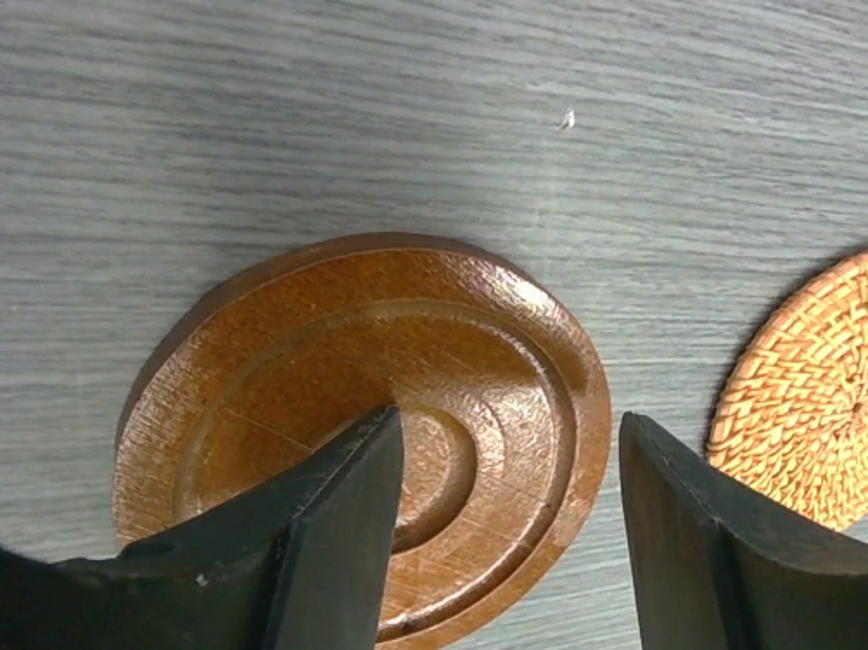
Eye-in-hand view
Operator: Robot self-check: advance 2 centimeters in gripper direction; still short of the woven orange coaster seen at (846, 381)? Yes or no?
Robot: yes
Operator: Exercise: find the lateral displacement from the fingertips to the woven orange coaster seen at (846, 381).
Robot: right 10.3 centimeters
